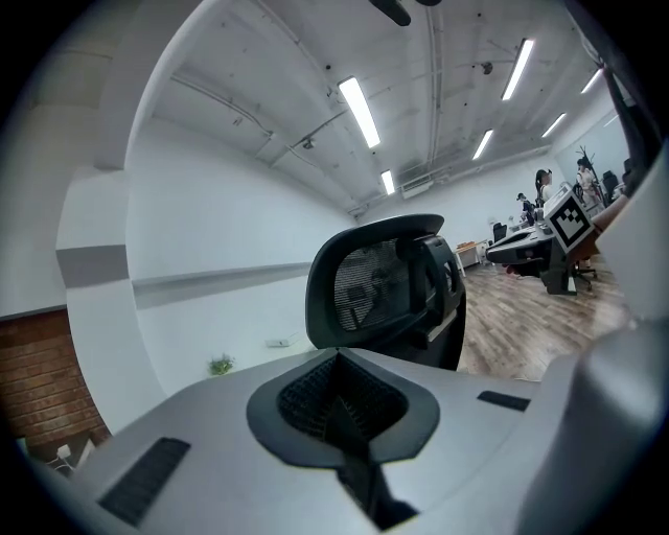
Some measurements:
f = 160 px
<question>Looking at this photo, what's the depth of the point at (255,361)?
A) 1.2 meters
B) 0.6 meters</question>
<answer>A</answer>
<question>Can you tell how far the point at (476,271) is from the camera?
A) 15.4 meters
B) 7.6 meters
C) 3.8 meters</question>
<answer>C</answer>
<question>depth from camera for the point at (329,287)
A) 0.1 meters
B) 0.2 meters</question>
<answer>B</answer>
